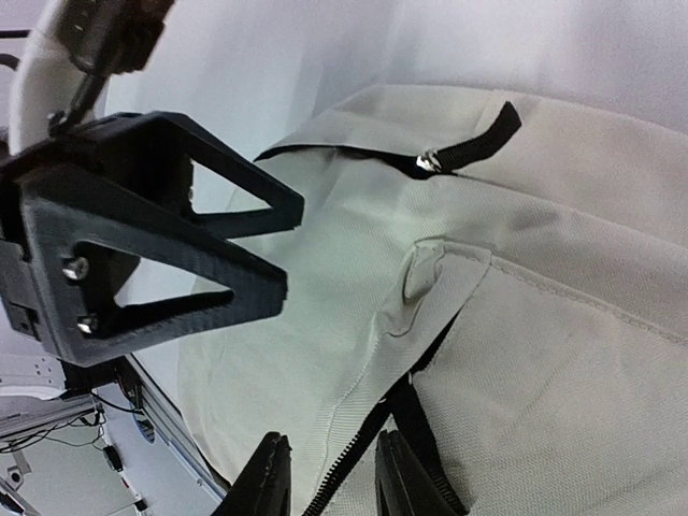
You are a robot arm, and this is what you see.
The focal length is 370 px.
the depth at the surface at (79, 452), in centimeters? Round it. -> 79cm
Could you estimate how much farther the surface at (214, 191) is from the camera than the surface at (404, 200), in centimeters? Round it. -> 19cm
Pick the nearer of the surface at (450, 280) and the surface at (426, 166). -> the surface at (450, 280)
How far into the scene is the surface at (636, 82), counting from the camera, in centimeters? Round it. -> 13cm
